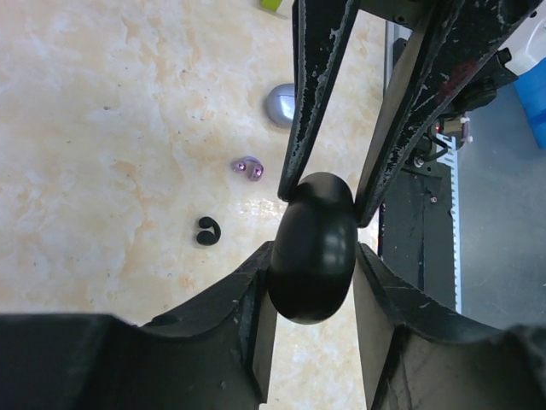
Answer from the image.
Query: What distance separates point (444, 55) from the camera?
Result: The camera is 8.9 centimeters from point (444, 55).
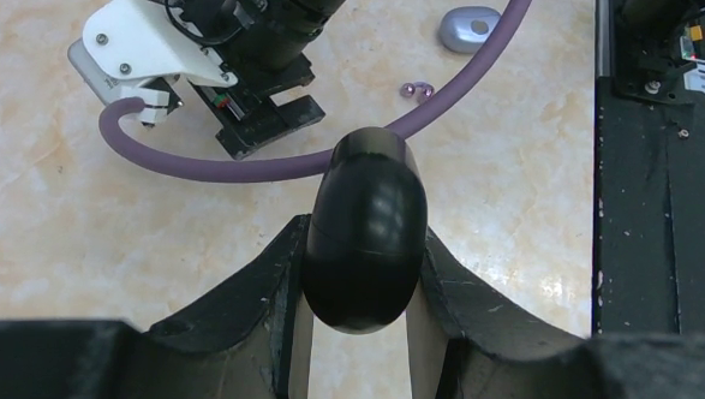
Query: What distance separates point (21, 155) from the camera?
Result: The camera is 42.1 centimeters from point (21, 155).
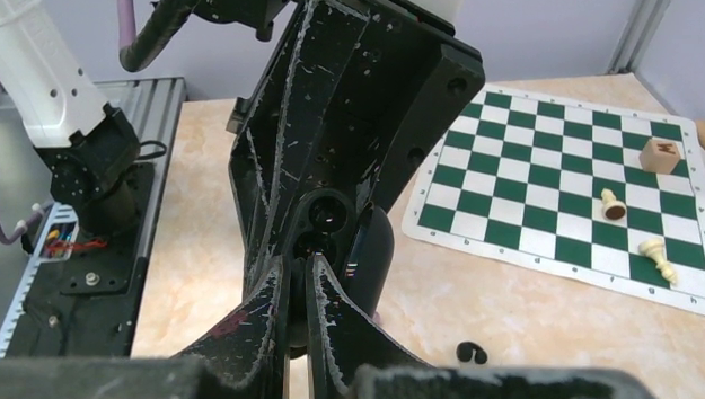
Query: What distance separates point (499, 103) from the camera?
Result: The camera is 73.3 centimeters from point (499, 103).
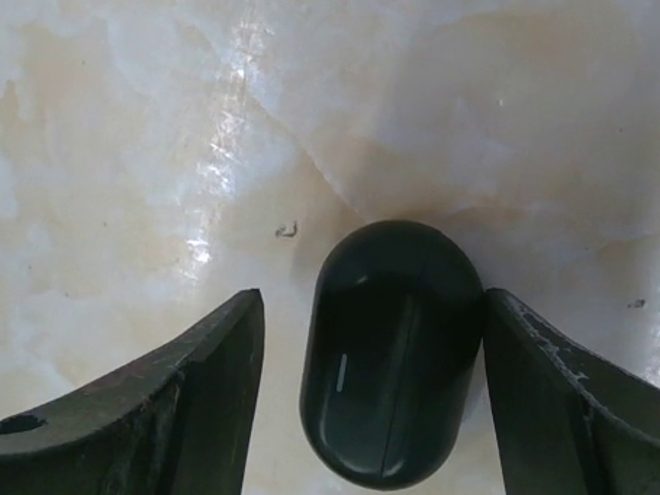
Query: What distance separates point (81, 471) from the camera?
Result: The camera is 6.1 centimeters from point (81, 471).
